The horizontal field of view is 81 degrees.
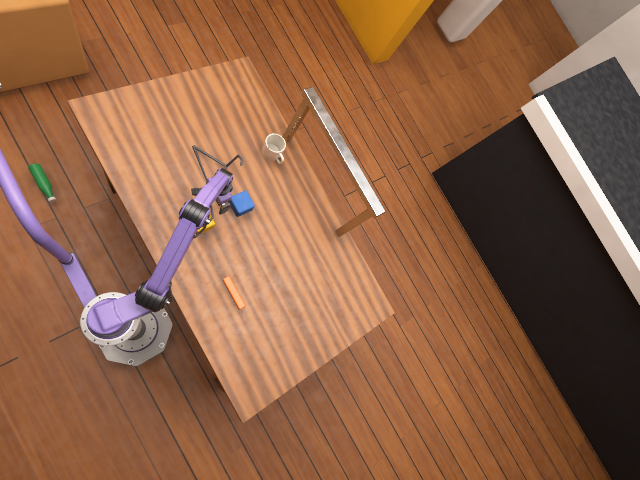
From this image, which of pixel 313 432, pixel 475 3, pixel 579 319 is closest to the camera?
pixel 313 432

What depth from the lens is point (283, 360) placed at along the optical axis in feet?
4.922

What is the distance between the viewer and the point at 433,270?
2892 millimetres

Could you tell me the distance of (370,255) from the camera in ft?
8.929

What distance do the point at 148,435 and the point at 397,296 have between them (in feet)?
5.736

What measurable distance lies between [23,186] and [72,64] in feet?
2.497

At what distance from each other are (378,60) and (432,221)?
4.717ft

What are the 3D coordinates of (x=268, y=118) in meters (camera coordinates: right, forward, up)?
(-0.240, 1.753, 0.566)

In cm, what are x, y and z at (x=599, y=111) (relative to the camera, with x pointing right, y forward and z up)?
(174.8, 235.4, 80.3)

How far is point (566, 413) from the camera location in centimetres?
301.6

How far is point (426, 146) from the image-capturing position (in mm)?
3190

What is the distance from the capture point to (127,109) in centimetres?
152.5

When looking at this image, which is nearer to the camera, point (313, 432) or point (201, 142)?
point (201, 142)

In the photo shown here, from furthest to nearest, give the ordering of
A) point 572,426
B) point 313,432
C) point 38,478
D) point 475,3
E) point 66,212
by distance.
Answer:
point 475,3, point 572,426, point 313,432, point 66,212, point 38,478

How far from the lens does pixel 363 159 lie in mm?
2915

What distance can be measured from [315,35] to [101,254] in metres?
2.309

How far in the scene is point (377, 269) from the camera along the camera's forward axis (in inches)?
106.83

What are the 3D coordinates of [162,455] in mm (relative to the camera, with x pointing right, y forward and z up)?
(-821, 1962, -1123)

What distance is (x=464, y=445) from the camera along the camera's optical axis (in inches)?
102.89

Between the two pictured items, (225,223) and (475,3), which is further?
(475,3)

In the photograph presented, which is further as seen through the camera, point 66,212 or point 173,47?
point 173,47

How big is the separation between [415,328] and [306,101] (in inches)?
73.66

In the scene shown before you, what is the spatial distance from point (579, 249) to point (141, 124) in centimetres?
259.9
